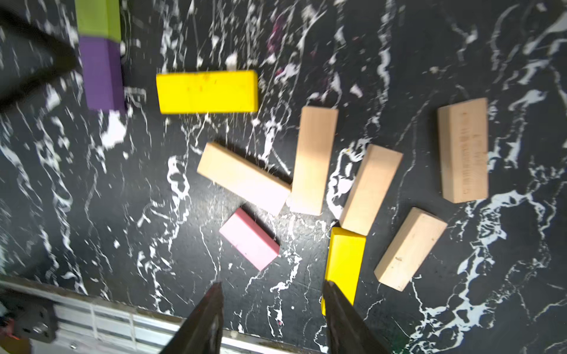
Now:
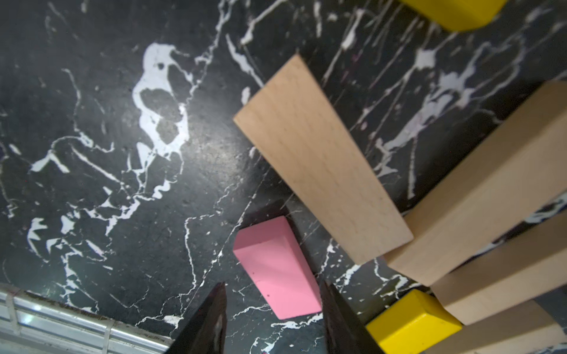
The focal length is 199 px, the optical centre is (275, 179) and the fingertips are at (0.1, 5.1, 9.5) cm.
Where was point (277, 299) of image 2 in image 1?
[253, 257]
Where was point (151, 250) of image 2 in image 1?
[189, 253]
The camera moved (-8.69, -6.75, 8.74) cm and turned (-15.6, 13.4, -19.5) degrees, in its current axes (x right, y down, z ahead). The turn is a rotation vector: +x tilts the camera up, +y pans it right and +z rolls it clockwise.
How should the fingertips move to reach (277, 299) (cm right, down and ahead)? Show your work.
Match in image 1: (253, 257)
Lens distortion: small
Without the rotation = (253, 257) rotated by (15.6, -13.4, 19.5) degrees = (191, 184)
Parallax in y = 184 - 299 = -115 px
Pixels from centre = 184 - 179 = 5 px
Depth = (focal length * move down - pixels from centre * move ahead) / parallax = (199 * (-6.75) - 5 * 8.74) / (-115) = (-1343.25 - 43.7) / (-115) = -1386.95 / (-115) = 12.1 cm
Right of the camera: about 0.1 cm
Down from the camera: about 6.9 cm
Offset = (right, down, depth) - fingertips = (0.1, 6.9, 12.1) - (0.1, 5.1, 9.5) = (0.0, 1.8, 2.6) cm
Would closing now pinch that exact spot? no
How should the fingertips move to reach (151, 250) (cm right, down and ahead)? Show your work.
Match in image 1: (189, 253)
Lens distortion: small
Without the rotation = (189, 253) rotated by (15.6, -13.4, 19.5) degrees = (119, 159)
Parallax in y = 159 - 250 = -91 px
Pixels from centre = 159 - 179 = -20 px
Depth = (focal length * move down - pixels from centre * move ahead) / parallax = (199 * (-6.75) - (-20) * 8.74) / (-91) = (-1343.25 - (-174.8)) / (-91) = -1168.45 / (-91) = 12.8 cm
Right of the camera: about -8.1 cm
Down from the camera: about 4.2 cm
Offset = (right, down, depth) - fingertips = (-8.1, 4.2, 12.8) - (0.1, 5.1, 9.5) = (-8.2, -0.9, 3.3) cm
Would closing now pinch that exact spot? no
